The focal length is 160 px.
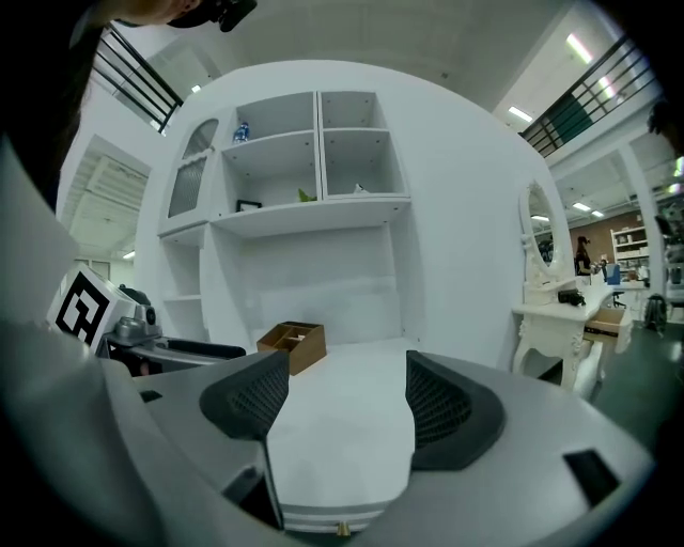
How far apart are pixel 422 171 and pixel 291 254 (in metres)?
0.60

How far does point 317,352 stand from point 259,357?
0.50 meters

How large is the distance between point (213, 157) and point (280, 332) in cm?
75.4

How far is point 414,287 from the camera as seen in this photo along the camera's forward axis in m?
0.53

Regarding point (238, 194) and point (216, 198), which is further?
point (238, 194)

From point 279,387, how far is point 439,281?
1.536 feet

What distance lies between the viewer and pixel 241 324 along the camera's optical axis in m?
0.59

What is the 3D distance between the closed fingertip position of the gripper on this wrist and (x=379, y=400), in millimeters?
299

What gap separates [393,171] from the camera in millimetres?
535

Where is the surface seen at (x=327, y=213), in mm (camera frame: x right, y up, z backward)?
(-55, 207, -536)

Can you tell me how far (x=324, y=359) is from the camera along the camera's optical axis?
0.52 metres

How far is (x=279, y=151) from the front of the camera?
1.796ft

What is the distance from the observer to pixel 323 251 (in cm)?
71.3

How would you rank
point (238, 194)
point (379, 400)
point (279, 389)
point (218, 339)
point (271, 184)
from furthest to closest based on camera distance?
point (271, 184)
point (238, 194)
point (218, 339)
point (379, 400)
point (279, 389)

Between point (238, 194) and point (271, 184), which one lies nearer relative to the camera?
point (238, 194)

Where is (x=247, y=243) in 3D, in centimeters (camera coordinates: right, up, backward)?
(-46.0, 14.3, -69.9)

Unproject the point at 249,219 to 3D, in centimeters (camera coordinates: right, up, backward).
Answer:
(-32.2, 18.3, -49.3)

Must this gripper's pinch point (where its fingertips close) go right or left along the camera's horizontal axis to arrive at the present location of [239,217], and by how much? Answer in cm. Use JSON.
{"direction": "left", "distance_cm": 33.5}

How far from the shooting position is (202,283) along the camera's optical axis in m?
0.42

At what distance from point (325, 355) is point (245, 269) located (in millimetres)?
530

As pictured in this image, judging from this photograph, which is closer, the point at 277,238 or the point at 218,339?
the point at 218,339

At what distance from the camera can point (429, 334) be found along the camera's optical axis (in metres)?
0.47

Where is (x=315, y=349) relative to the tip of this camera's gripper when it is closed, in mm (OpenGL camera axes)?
(-85, -203, -395)

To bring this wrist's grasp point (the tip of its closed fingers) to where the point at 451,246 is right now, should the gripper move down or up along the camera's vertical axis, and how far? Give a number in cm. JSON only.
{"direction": "up", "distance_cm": 12.1}

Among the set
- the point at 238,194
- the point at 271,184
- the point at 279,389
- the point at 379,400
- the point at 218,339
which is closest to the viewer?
the point at 279,389

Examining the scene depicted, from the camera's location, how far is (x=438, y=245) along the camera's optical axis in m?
0.41

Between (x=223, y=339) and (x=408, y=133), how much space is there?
3.202 ft
